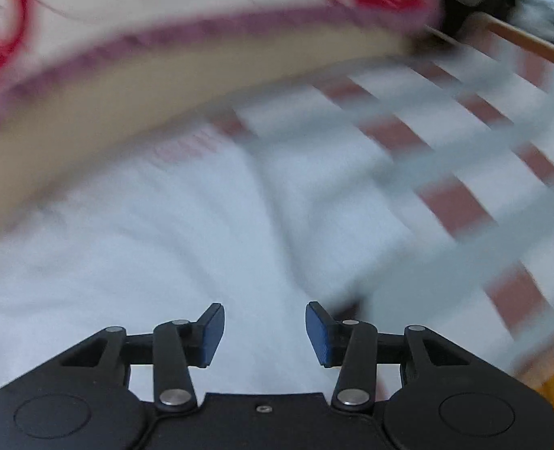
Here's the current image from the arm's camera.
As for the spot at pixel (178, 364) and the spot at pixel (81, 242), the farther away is the spot at pixel (81, 242).
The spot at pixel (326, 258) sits 28.0 cm from the camera.
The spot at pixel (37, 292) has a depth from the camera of 31.3 cm.
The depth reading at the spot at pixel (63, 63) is 29.6 cm.
